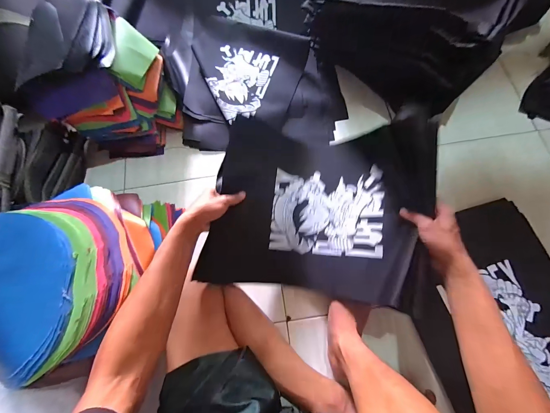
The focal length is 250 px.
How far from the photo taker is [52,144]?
1.873ft

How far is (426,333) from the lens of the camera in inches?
21.36

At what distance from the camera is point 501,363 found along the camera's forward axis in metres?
0.32

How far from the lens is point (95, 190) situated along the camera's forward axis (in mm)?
501

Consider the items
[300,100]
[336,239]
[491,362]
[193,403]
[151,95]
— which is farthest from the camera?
[300,100]

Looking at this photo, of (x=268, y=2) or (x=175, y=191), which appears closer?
(x=175, y=191)

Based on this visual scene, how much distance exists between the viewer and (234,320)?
0.50m

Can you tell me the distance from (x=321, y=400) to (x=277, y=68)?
837mm

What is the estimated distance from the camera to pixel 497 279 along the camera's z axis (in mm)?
562

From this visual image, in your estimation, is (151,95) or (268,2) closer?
(151,95)

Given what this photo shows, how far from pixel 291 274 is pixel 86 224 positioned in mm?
418

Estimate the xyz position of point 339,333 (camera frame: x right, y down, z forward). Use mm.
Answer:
(125, 247, 487)

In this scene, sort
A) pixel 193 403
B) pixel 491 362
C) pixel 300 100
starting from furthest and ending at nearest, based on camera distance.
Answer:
pixel 300 100 → pixel 193 403 → pixel 491 362

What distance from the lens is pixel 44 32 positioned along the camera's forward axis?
1.774 ft

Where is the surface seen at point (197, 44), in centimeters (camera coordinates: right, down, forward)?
(-23.2, -48.6, 75.2)

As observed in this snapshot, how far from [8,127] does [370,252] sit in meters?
0.83

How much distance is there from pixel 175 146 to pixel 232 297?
0.45 m

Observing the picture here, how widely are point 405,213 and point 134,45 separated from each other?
2.291 ft

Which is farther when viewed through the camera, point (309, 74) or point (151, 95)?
point (309, 74)

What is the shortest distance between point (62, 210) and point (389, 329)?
68.5cm

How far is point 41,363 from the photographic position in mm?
357

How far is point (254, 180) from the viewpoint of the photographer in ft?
1.84

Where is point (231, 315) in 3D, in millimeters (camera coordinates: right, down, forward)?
(-87, 220, 506)
